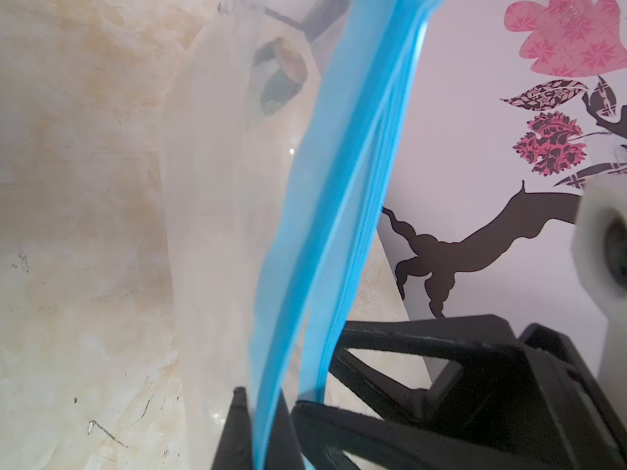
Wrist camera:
Prompt: If I'm looking through this camera, how far away is the surface at column 70, row 309? Use a full sentence.
Response: In this image, the depth of the surface at column 70, row 309 is roughly 252mm.

Prompt: How far does the camera sit from the surface at column 22, row 286? Use a full sentence.
Response: Along the camera's viewing axis, the surface at column 22, row 286 is 230mm out.

Prompt: Looking at this photo, what's the depth of the surface at column 220, row 5? Use a full sentence.
Response: Along the camera's viewing axis, the surface at column 220, row 5 is 479mm out.

Prompt: Figure out whether the surface at column 622, row 7 or the surface at column 41, row 27 is nearer the camera. Use a full sentence.
Response: Comparing the surface at column 41, row 27 and the surface at column 622, row 7, the smaller distance from the camera belongs to the surface at column 41, row 27.

Prompt: which one closer to camera, the surface at column 143, row 51 or the surface at column 320, row 451? Use a full sentence.
Response: Comparing how far the surface at column 143, row 51 and the surface at column 320, row 451 are from the camera, the nearer is the surface at column 320, row 451.

Prompt: Give an estimate of the distance between the surface at column 320, row 451 and the surface at column 70, row 309. Reply in plain English.
Response: Straight-line distance, the surface at column 320, row 451 to the surface at column 70, row 309: 223mm.

